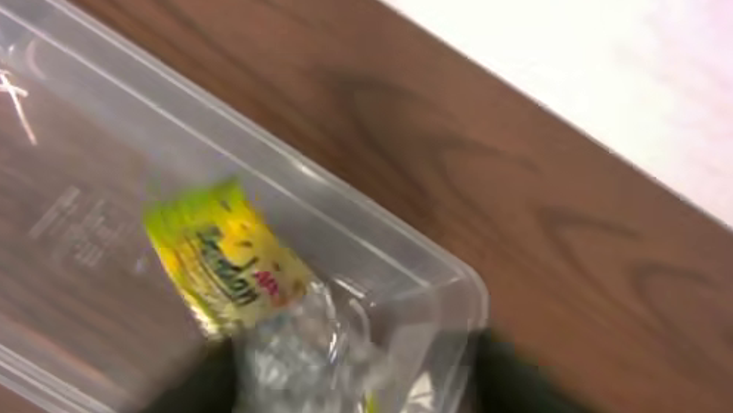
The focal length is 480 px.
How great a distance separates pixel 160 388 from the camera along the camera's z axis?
25.9cm

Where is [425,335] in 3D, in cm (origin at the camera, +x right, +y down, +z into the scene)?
(3.0, 6.7, 25.3)

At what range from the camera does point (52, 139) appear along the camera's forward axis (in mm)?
276

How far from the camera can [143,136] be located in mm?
265

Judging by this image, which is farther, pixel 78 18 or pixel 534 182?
pixel 534 182

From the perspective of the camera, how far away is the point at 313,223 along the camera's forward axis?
0.843 ft

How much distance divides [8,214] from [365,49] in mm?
269

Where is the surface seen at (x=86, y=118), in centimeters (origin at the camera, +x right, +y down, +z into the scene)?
(-17.2, -5.4, 28.5)

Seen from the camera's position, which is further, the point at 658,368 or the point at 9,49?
the point at 658,368

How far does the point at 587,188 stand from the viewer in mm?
415

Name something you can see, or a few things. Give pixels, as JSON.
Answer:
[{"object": "yellow-and-silver foil wrapper", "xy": [232, 270]}]

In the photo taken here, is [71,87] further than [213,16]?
No

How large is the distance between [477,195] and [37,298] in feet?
0.966

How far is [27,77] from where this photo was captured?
0.275 meters

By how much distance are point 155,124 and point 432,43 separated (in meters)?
0.254

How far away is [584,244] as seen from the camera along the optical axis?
0.394 metres

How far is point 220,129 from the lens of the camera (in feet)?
0.742

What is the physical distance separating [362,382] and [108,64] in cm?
21.1
